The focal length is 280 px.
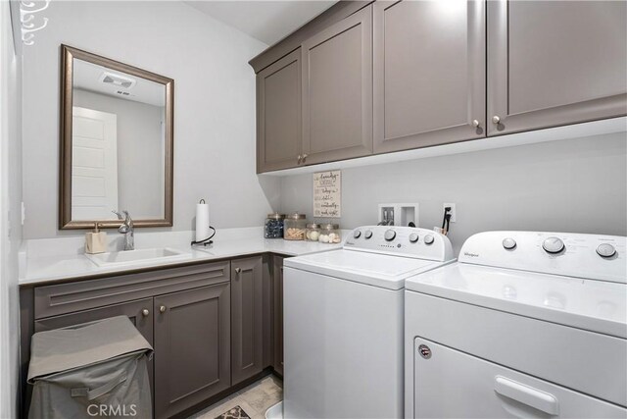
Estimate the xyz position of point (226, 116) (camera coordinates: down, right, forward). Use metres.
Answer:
(-0.76, -0.71, 2.32)

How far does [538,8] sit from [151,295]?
2.11 meters

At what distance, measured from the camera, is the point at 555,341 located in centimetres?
74

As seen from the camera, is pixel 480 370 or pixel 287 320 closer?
pixel 480 370

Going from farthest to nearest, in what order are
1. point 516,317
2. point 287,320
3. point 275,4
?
point 275,4 > point 287,320 > point 516,317

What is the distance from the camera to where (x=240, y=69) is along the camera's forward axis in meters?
2.42

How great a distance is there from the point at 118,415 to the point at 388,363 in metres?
0.96

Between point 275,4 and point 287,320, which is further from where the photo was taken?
point 275,4

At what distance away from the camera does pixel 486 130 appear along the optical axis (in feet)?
4.14

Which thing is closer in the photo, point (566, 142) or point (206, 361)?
point (566, 142)

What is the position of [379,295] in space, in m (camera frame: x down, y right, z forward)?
(0.33, 0.25, 1.08)

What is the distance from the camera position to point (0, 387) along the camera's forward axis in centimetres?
42

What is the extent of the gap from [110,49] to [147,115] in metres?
0.41

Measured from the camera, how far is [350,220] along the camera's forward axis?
2141mm

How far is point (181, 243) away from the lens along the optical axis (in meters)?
2.05

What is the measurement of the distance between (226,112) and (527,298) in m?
2.25

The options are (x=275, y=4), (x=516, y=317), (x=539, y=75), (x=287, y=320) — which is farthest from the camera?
(x=275, y=4)

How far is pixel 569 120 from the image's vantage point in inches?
42.0

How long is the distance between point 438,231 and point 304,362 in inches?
38.9

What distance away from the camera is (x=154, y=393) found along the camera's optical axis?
4.66 ft

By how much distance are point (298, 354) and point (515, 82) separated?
1567 mm

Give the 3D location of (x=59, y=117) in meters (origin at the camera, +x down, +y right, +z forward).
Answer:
(-0.51, -1.40, 1.57)

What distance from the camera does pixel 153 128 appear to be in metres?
1.93
